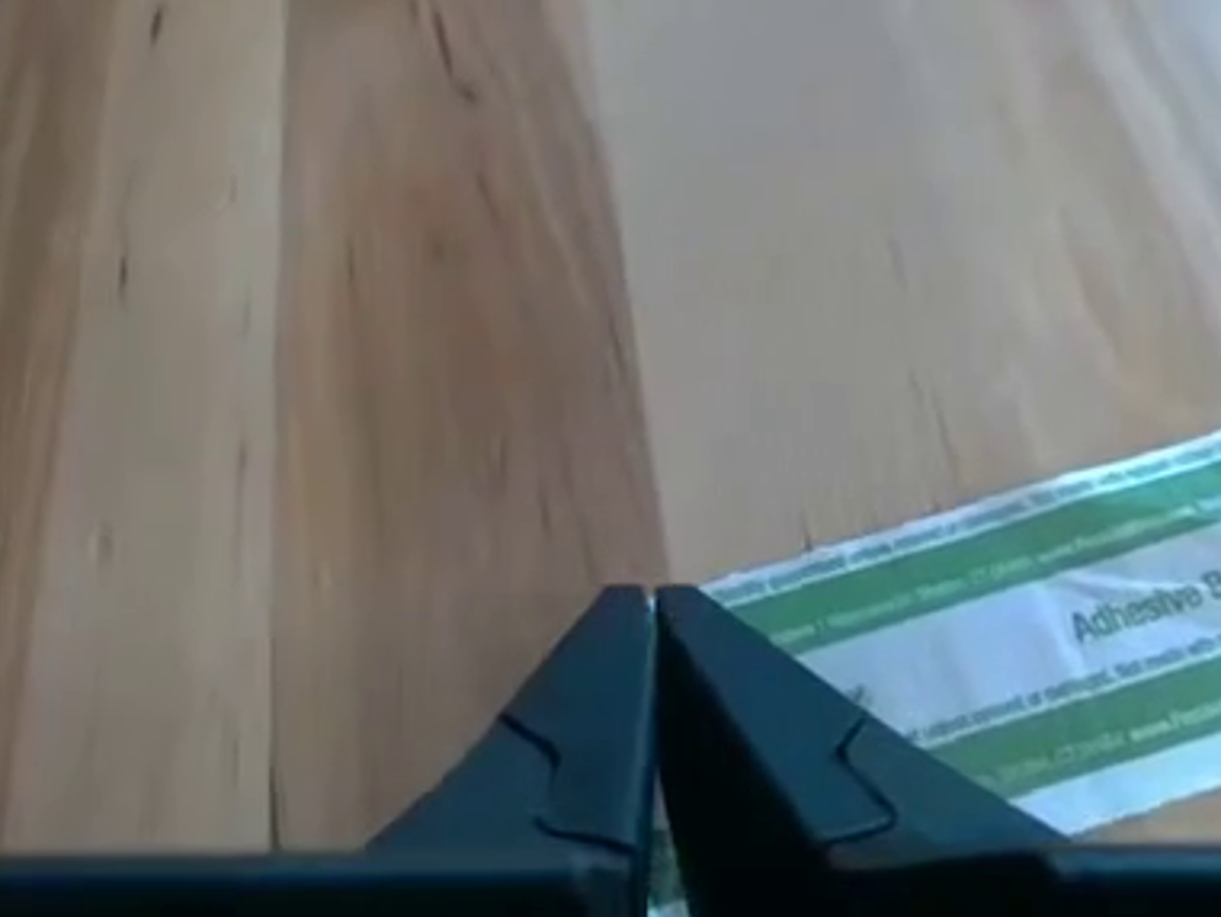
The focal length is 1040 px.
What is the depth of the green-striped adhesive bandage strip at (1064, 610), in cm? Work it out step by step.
Physical size: about 3.4 cm
Endpoints: (1027, 488), (1127, 816)
Size in pixels = sqrt((1127 - 1027)^2 + (816 - 488)^2) = 343 px
Depth = focal length * physical size / size in pixels = 1040 * 3.4 / 343 = 10.3 cm
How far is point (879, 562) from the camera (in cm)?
10.8
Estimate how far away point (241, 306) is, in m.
0.119
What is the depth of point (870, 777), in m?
0.065
